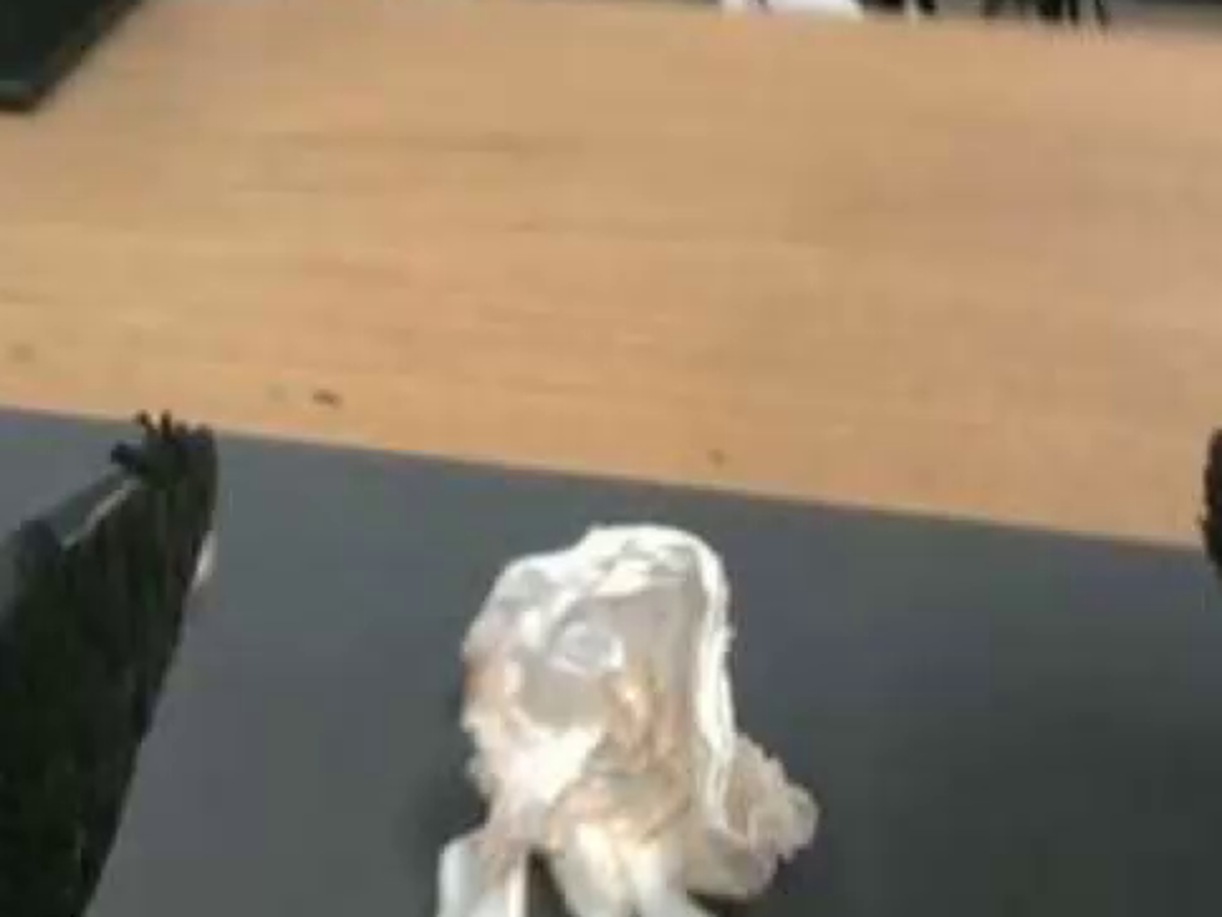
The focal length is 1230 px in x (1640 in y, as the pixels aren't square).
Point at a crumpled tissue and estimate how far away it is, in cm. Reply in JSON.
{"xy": [602, 774], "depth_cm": 21.2}
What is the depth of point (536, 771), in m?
0.214
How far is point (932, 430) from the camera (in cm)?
32.1
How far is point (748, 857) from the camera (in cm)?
22.2
